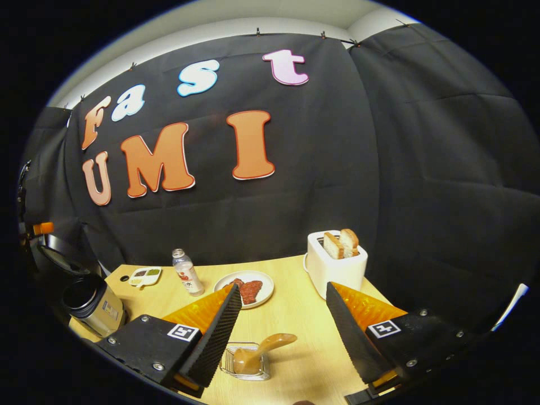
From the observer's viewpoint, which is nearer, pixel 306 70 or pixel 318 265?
pixel 318 265

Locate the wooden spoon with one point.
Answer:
[264,349]

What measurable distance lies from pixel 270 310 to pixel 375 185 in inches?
27.92

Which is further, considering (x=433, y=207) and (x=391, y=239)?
(x=391, y=239)

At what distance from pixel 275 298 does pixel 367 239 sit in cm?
56.4

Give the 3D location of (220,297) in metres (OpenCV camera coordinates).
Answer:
(-0.037, 0.078, 0.110)

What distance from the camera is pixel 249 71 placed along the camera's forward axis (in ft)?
1.862

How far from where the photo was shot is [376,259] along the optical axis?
0.759m

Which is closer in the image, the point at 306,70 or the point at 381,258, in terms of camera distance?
the point at 306,70

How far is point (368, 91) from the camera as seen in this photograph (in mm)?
627

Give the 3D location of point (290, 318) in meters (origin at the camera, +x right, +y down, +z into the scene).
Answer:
(0.048, 0.343, 0.376)

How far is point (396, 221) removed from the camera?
64.3 centimetres

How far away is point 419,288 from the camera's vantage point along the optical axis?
0.489m

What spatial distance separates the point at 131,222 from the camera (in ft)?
2.142

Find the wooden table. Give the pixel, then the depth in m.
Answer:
[290,315], 0.390 m

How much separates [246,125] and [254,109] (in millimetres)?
79

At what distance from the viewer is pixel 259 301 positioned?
0.435 meters

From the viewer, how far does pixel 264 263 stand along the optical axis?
0.696 m

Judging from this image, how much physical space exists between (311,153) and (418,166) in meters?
0.444
